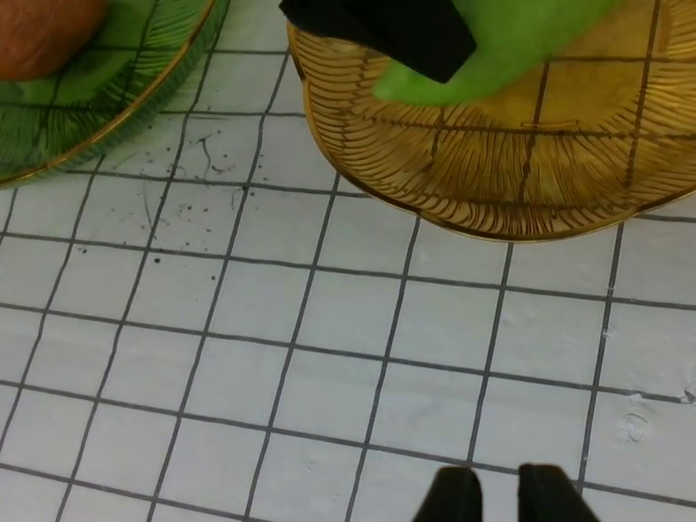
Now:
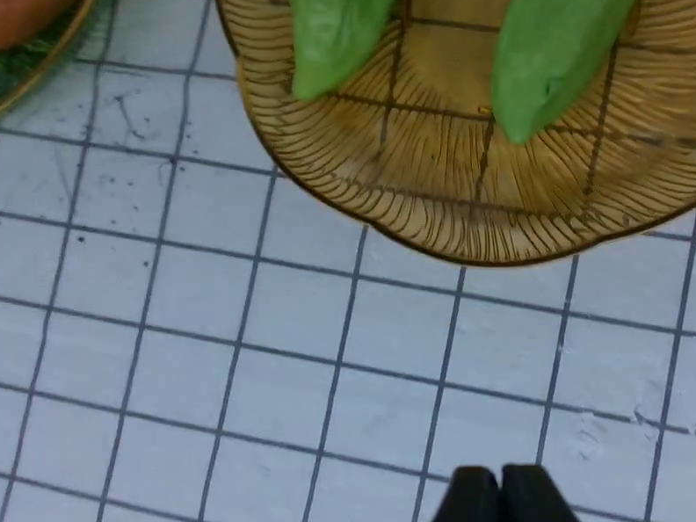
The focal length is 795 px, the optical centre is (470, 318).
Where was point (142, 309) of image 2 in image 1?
[206, 319]
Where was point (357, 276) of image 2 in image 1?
[405, 277]
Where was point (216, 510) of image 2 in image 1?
[263, 506]
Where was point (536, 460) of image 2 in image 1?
[580, 448]
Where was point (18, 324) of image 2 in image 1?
[92, 338]
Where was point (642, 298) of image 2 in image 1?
[687, 281]
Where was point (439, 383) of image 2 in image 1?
[484, 373]
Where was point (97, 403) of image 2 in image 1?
[157, 407]
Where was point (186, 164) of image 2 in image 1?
[256, 190]
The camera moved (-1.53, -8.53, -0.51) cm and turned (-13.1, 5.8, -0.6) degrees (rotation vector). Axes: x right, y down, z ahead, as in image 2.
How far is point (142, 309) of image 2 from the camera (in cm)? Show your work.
In image 1: (206, 319)
Lens distortion: small
With the camera's turn undone = (206, 319) rotated by (13.1, -5.8, 0.6) degrees = (105, 127)
Shift in y = 127 - 309 = -182 px
Pixels from centre = 127 - 318 = -191 px
Depth = (focal length * move down - pixels from centre * move ahead) / shift = (795 * (-8.53) - (-191) * (-0.51)) / (-182) = (-6781.35 - 97.41) / (-182) = -6878.76 / (-182) = 37.8 cm
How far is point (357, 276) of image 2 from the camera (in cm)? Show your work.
In image 1: (405, 277)
Lens distortion: small
With the camera's turn undone = (405, 277) rotated by (13.1, -5.8, 0.6) degrees = (320, 86)
Shift in y = 86 - 276 = -190 px
Pixels from centre = 86 - 318 = -232 px
Depth = (focal length * move down - pixels from centre * move ahead) / shift = (795 * (-8.53) - (-232) * (-0.51)) / (-190) = (-6781.35 - 118.32) / (-190) = -6899.67 / (-190) = 36.3 cm
